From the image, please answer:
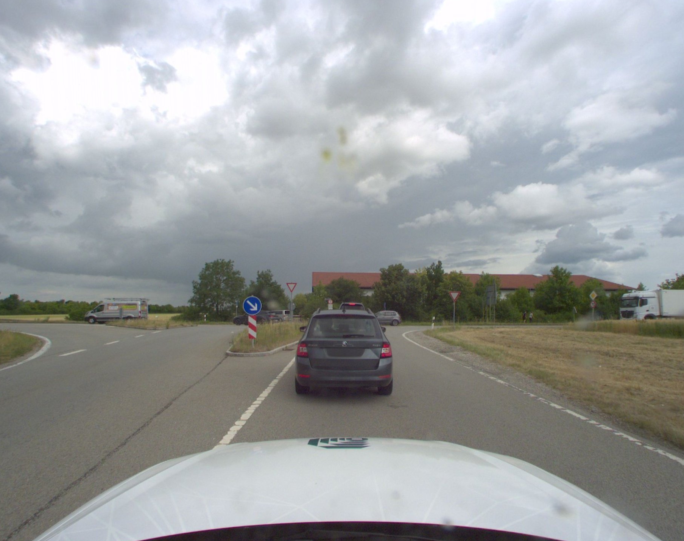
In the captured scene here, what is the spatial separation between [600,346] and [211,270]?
153 ft

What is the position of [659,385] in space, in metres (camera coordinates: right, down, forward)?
(6.88, 2.48, 7.97)

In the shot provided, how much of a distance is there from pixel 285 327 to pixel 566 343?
555 inches

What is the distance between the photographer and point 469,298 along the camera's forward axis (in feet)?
174

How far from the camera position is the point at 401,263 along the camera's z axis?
5257cm

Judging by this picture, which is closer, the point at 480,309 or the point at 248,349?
the point at 248,349

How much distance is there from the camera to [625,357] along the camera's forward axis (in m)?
12.3

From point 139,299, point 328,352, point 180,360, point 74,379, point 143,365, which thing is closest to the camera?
point 328,352

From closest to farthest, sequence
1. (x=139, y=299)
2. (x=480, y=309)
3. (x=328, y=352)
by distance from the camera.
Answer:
(x=328, y=352) < (x=139, y=299) < (x=480, y=309)

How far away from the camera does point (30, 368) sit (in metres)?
9.01

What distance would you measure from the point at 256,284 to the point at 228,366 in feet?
187

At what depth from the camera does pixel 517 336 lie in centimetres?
2058

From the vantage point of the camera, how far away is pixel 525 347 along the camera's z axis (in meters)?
15.1

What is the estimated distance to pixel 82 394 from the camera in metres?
6.11

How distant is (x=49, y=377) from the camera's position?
7.82 m

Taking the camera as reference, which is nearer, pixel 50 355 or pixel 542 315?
pixel 50 355

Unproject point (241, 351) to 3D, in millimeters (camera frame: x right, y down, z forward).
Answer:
(-3209, 2531, 11399)

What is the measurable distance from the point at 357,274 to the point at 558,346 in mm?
62866

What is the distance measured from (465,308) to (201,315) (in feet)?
116

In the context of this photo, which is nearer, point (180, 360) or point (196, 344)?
point (180, 360)

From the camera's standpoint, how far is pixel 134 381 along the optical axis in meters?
7.20

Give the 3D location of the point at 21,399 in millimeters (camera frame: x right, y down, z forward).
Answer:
(-5306, 2109, 5793)

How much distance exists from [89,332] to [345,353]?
2215 centimetres
